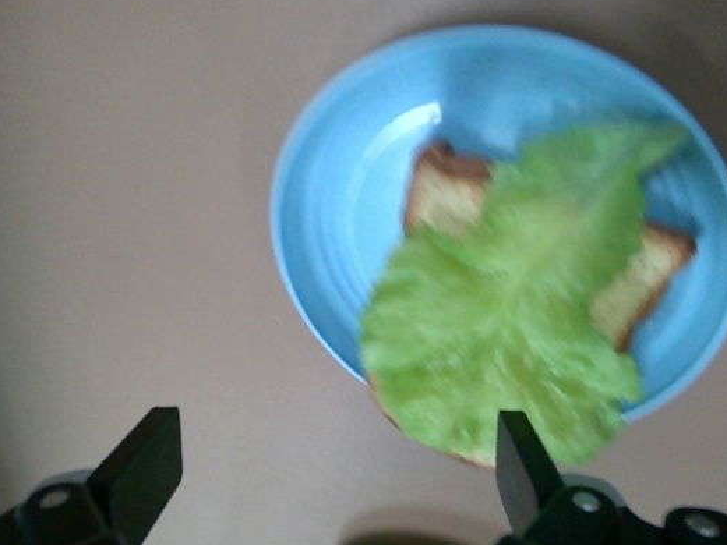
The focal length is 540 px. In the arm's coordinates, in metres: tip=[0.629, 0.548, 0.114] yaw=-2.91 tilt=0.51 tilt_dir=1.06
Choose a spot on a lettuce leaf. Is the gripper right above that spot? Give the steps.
Lettuce leaf: pixel (477, 329)
Spot straight below the gripper: (398, 322)
Gap right in the image ≈ 0.029 m
Gap up in the image ≈ 0.002 m
Image right, in the arm's axes = (cos(yaw), sin(yaw)) = (cos(-2.91), sin(-2.91)) = (-0.973, -0.230)
Image up, in the arm's axes = (-sin(yaw), cos(yaw)) = (0.230, -0.973)
Move = gap right × image right + gap up × image up = 0.029 × (-0.973, -0.230) + 0.002 × (0.230, -0.973) = (-0.028, -0.009) m
New position = tip + move = (0.629, 0.548) + (-0.028, -0.009) = (0.601, 0.539) m
Distance to move = √((-0.028)² + (-0.009)²) = 0.029 m
Lined up (within 0.02 m)? 0.029 ≥ 0.02, so no
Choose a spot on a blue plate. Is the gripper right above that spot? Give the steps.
Blue plate: pixel (486, 88)
Spot straight below the gripper: (398, 322)
Gap right in the image ≈ 0.016 m
Gap up in the image ≈ 0.077 m
Image right, in the arm's axes = (cos(yaw), sin(yaw)) = (cos(-2.91), sin(-2.91)) = (-0.973, -0.230)
Image up, in the arm's axes = (-sin(yaw), cos(yaw)) = (0.230, -0.973)
Move = gap right × image right + gap up × image up = 0.016 × (-0.973, -0.230) + 0.077 × (0.230, -0.973) = (0.002, -0.079) m
New position = tip + move = (0.629, 0.548) + (0.002, -0.079) = (0.631, 0.469) m
Distance to move = √(0.002² + (-0.079)²) = 0.079 m
Lined up (within 0.02 m)? 0.079 ≥ 0.02, so no
